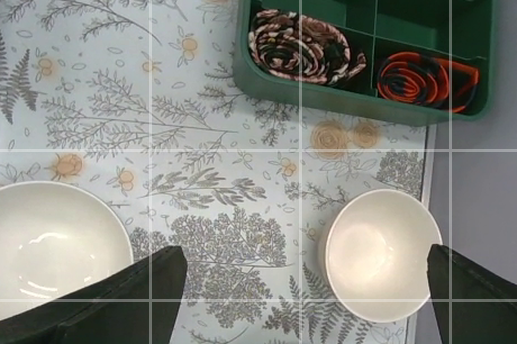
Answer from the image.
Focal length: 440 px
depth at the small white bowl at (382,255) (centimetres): 44.6
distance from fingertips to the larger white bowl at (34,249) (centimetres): 29.2
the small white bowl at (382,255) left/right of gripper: right
